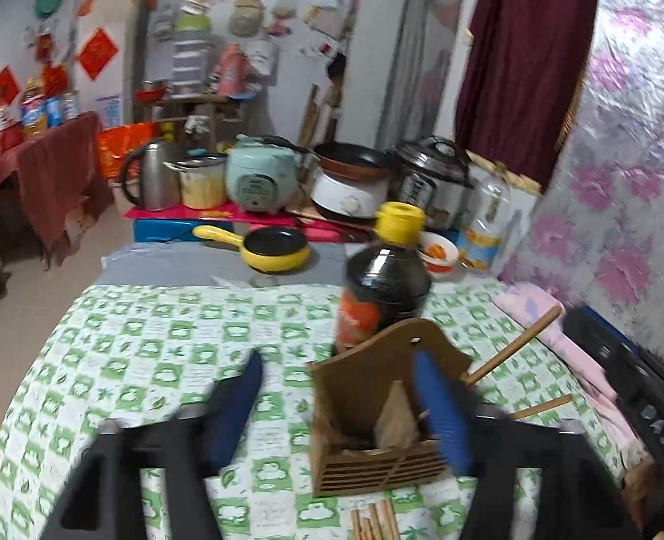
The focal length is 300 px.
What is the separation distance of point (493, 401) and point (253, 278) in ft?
1.606

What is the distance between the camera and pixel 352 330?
235 mm

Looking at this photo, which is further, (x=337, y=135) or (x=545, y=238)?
(x=337, y=135)

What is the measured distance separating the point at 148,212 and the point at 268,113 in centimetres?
158.6

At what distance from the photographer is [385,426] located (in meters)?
0.231

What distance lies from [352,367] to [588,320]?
17.0cm

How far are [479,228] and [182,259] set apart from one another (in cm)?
70.3

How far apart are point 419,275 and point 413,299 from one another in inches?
0.83

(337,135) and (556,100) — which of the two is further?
(337,135)

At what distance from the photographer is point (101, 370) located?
0.315 m

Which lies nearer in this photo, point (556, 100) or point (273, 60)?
point (556, 100)

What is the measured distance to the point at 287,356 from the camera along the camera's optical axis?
16.18 inches

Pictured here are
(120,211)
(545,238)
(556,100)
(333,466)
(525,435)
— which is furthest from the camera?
(120,211)

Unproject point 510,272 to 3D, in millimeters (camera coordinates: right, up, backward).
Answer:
(471, -4, -679)

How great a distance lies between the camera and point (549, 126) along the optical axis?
45.6cm

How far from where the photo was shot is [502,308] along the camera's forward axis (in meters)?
0.556

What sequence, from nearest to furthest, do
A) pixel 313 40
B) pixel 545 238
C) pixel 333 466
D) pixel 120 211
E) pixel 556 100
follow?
pixel 333 466
pixel 556 100
pixel 545 238
pixel 120 211
pixel 313 40

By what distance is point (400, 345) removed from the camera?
0.216 meters

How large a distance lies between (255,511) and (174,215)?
2.658 ft

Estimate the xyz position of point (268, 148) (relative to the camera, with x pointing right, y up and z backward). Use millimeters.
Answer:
(-182, 344, -773)

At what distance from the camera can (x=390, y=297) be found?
0.215 meters

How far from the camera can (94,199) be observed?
1.442 meters

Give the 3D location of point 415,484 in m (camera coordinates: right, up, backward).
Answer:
(0.092, -0.240, -0.257)
